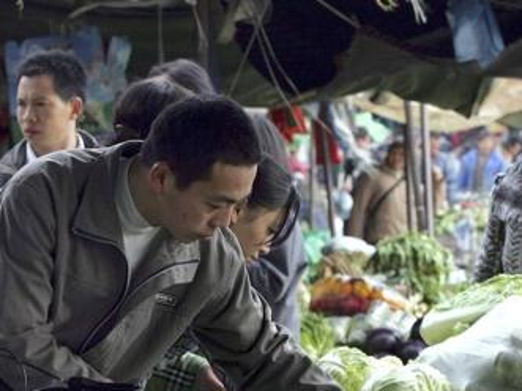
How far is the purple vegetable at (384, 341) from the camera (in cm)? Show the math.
Endpoints: (362, 342), (402, 342)
True size ~ 25.1 cm
Size in the image = 402 - 362 = 40 px
Focal length ~ 1650 px
Depth = focal length * true size / size in the image = 1650 * 25.1 / 40 = 1035.4 cm
